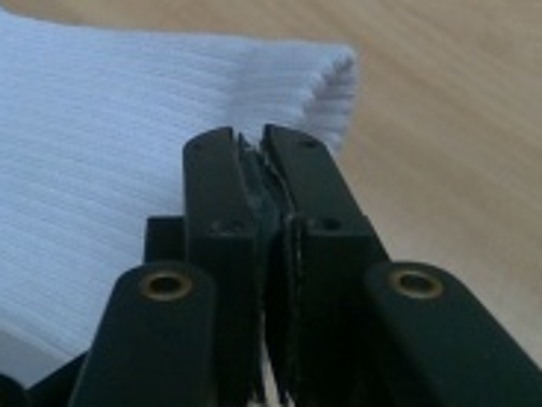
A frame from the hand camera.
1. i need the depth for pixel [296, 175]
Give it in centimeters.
9.0
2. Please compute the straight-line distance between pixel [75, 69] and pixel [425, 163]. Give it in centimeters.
10.3
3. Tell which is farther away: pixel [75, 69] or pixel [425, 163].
pixel [425, 163]
